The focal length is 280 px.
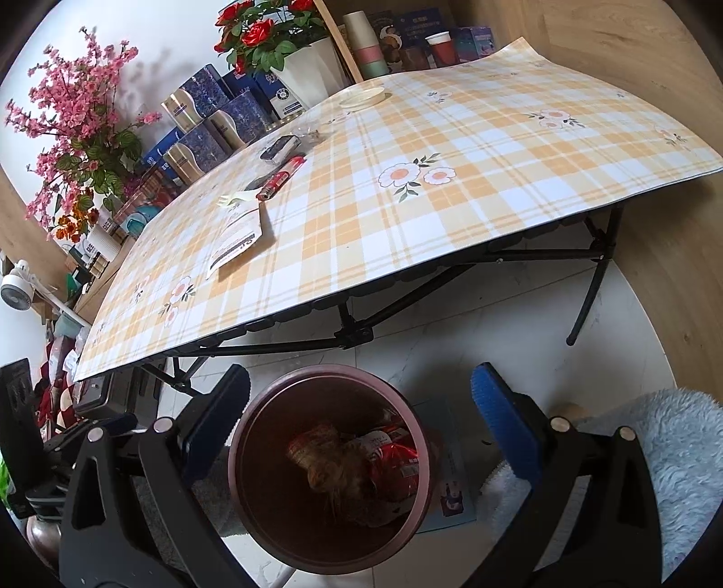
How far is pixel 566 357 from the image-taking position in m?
0.491

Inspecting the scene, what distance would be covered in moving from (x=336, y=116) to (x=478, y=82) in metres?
0.267

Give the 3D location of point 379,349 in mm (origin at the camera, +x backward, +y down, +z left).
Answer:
(-709, 153, -46)

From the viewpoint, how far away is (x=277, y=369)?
79.5 cm

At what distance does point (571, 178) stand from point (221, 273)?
1.049 feet

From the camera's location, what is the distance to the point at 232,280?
235mm

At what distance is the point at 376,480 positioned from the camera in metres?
0.327

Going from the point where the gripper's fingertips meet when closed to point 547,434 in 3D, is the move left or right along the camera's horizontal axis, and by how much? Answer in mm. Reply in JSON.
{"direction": "right", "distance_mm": 52}

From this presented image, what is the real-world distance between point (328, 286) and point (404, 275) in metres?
0.050

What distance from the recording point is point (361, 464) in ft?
1.098

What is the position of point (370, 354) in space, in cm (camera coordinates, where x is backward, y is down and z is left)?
(-71.1, 16.6, -2.3)

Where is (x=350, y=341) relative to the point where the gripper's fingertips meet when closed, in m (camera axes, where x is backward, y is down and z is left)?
(-0.252, 0.034, 0.017)

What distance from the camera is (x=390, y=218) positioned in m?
0.199

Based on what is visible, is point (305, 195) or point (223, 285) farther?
point (305, 195)

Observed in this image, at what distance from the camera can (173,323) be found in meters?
0.240

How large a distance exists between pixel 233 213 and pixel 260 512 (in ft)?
1.309

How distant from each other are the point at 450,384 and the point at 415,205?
19.75 inches

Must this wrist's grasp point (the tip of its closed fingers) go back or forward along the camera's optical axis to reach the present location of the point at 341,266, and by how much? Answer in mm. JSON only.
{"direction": "forward", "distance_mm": 59}

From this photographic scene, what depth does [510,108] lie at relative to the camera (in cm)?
24.7

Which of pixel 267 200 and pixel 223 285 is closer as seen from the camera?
pixel 223 285

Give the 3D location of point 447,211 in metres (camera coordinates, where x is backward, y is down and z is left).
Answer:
(-0.180, -0.054, -0.059)

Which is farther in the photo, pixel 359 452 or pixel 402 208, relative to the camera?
pixel 359 452

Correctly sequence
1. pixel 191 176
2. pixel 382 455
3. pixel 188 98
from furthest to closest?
1. pixel 191 176
2. pixel 188 98
3. pixel 382 455

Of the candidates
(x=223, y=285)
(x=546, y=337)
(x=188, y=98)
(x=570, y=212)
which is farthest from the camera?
(x=188, y=98)

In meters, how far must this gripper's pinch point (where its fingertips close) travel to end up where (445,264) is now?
0.080

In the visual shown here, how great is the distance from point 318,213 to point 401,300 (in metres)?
0.160

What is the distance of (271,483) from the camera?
318 millimetres
